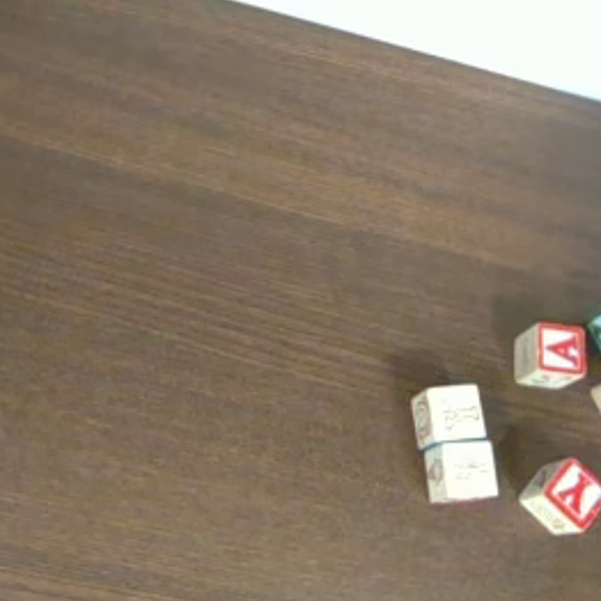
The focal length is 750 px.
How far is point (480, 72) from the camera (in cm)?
52.4
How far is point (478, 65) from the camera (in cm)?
52.5
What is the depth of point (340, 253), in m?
0.47
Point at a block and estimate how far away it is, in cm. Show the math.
Position in the image: (567, 496)
Edges: (545, 521), (588, 470)
Size in the image = √((588 − 545)² + (521 − 470)²) = 67 px
True size ≈ 3.7 cm
Distance = focal length × true size / size in the image = 750 × 3.7 / 67 = 41.4 cm
